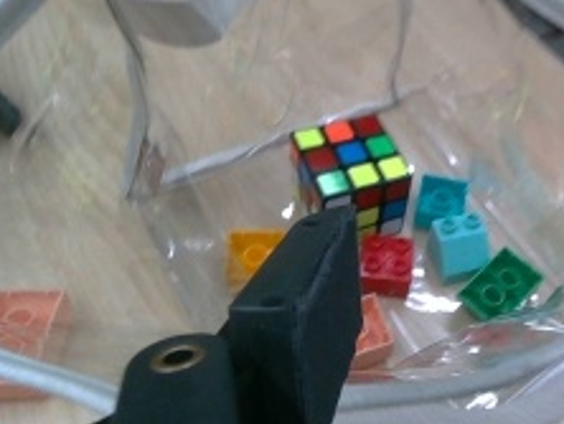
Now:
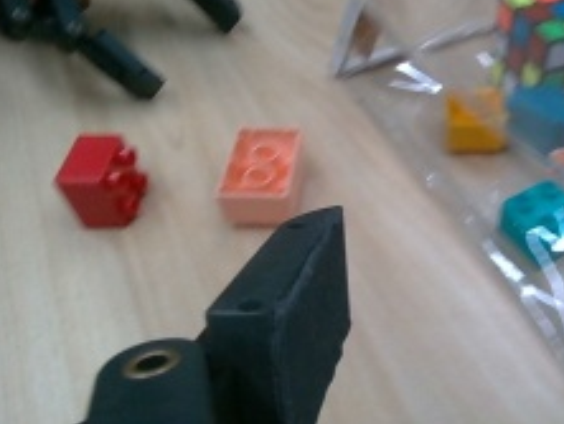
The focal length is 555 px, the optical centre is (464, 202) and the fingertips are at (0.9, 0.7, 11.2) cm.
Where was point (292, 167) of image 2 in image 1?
[50, 329]
